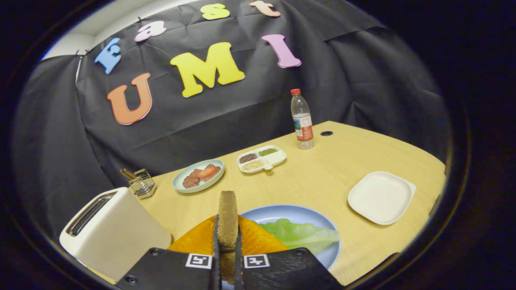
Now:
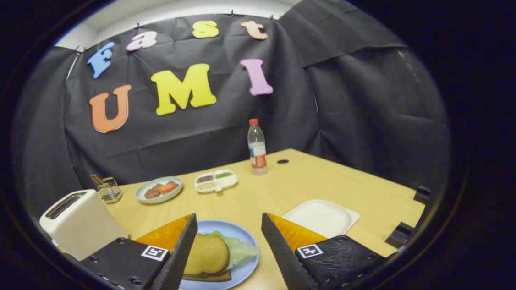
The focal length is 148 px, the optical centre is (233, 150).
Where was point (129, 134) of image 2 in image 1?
[155, 121]
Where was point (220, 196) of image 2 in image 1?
[271, 176]
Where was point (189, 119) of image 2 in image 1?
[219, 98]
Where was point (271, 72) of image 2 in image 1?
[295, 46]
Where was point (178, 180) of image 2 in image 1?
[218, 162]
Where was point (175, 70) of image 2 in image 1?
[195, 51]
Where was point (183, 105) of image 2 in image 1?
[210, 84]
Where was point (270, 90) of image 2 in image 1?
[298, 62]
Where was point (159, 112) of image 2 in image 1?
[185, 94]
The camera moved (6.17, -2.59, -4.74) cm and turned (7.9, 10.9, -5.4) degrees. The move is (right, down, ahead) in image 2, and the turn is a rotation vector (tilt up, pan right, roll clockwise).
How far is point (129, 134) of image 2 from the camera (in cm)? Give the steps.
Same point in image 1: (155, 121)
Lens distortion: too large to triangulate
Depth by eye: about 70.1 cm
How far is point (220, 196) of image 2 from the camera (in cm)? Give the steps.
Same point in image 1: (271, 176)
Lens distortion: too large to triangulate
Depth by eye: about 43.9 cm
